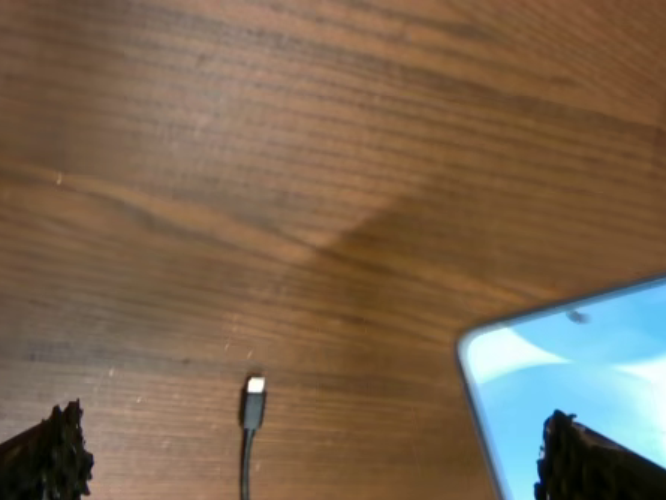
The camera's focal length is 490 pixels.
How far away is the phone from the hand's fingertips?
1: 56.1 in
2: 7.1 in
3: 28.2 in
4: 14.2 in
4: 14.2 in
